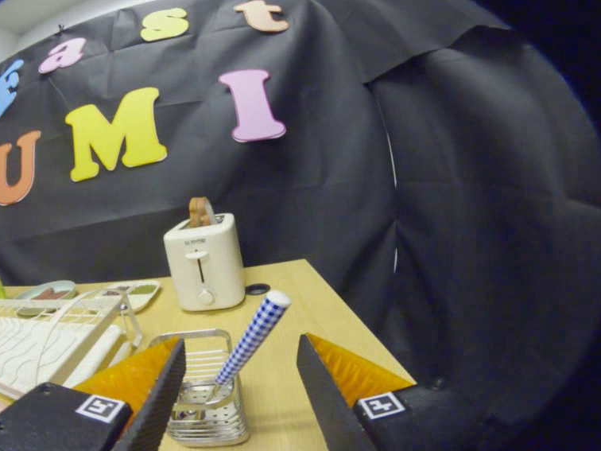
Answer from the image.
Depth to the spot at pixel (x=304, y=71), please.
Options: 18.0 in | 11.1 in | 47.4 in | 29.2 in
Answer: 29.2 in
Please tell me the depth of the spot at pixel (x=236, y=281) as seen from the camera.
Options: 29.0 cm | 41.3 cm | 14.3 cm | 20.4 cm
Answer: 41.3 cm
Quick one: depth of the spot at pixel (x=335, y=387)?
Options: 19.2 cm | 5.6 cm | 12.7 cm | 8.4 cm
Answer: 8.4 cm
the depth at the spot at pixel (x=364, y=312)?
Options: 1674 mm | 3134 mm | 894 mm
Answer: 894 mm
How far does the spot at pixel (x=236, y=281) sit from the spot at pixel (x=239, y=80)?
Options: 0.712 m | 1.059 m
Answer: 0.712 m
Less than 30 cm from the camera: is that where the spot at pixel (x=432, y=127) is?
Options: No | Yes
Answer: No
